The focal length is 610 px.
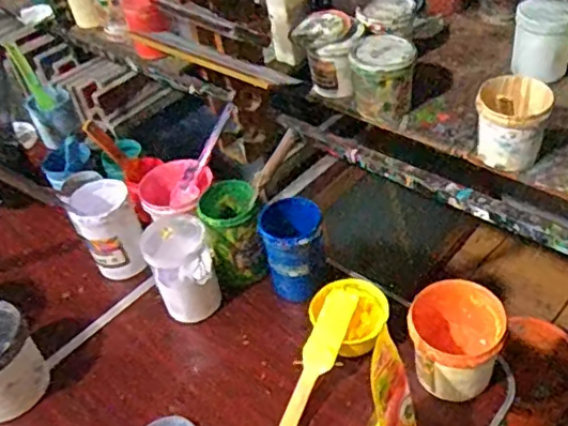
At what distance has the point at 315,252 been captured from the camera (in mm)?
941

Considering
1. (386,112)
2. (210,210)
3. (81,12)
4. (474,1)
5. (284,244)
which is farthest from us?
(81,12)

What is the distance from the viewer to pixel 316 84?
1264 mm

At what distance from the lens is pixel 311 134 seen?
1356mm

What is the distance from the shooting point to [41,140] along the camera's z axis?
1.395 meters

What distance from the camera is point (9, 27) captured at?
75.26 inches

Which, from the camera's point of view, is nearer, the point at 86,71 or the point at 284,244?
the point at 284,244

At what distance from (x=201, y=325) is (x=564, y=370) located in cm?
79.0

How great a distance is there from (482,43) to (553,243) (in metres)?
0.596

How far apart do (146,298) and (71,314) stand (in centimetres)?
12.0

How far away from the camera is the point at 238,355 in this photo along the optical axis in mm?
969

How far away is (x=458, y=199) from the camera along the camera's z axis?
1.030 meters

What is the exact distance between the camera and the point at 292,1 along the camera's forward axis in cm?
125.5

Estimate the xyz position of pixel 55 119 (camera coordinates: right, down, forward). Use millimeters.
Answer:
(-477, -197, 1340)

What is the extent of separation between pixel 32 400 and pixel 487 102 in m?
0.855

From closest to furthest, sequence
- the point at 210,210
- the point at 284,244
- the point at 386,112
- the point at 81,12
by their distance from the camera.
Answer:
the point at 284,244, the point at 210,210, the point at 386,112, the point at 81,12

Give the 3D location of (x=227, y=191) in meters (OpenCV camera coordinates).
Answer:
(-0.092, -0.037, 1.032)

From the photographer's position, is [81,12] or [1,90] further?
[1,90]

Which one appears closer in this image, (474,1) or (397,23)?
(397,23)

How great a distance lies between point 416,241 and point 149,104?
2.571ft

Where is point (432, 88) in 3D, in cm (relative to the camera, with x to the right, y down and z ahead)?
(30.2, -25.3, 121.9)

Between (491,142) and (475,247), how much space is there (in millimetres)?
750

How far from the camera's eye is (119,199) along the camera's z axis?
104.1cm
